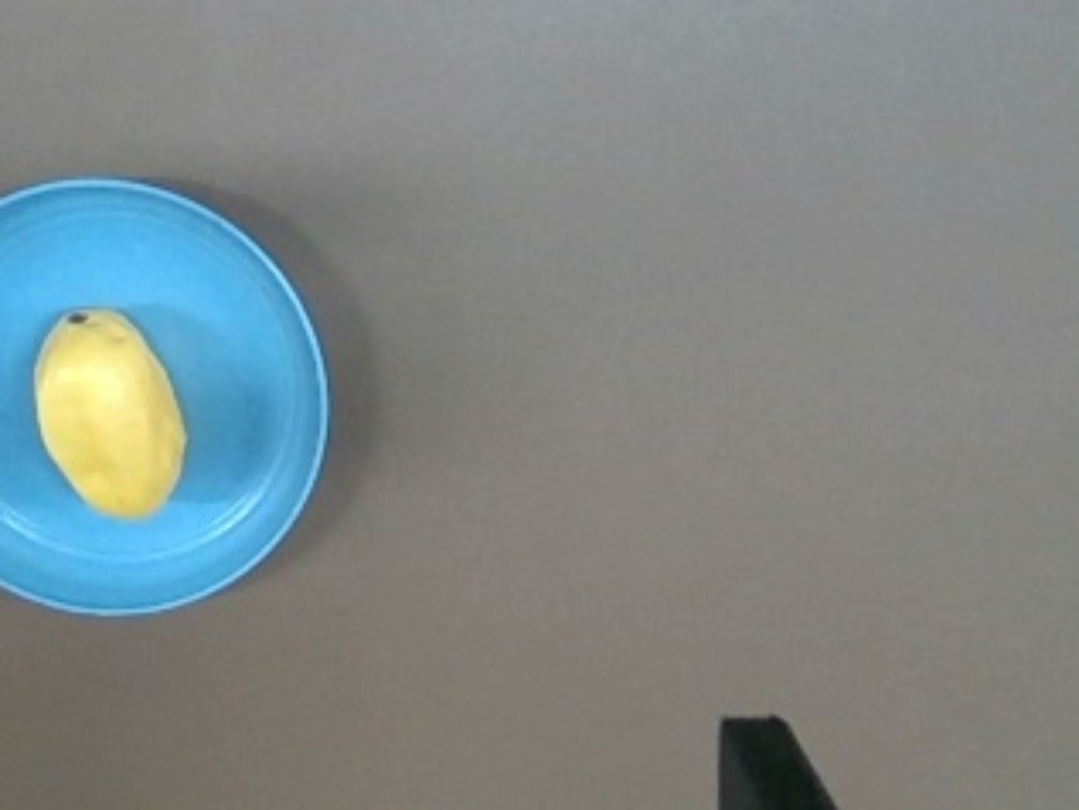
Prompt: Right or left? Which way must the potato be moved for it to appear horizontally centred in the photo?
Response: right

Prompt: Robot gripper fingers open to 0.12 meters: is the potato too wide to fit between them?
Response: no

